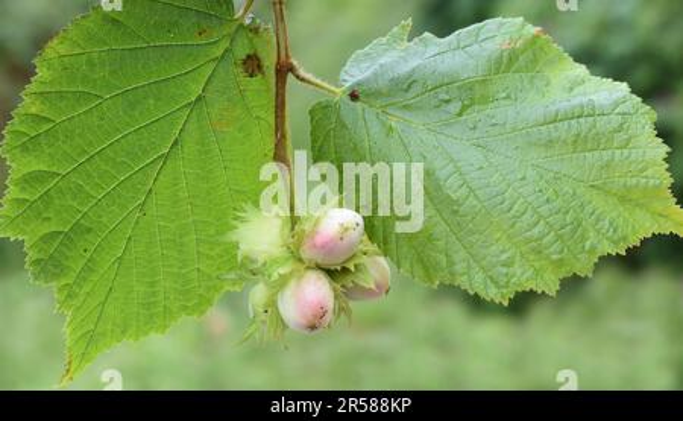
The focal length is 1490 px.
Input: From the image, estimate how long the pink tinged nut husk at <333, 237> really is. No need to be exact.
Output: 2 cm
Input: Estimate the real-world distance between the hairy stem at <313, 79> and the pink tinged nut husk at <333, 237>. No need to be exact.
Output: 5 cm
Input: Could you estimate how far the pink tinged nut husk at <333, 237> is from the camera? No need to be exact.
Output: 36 cm
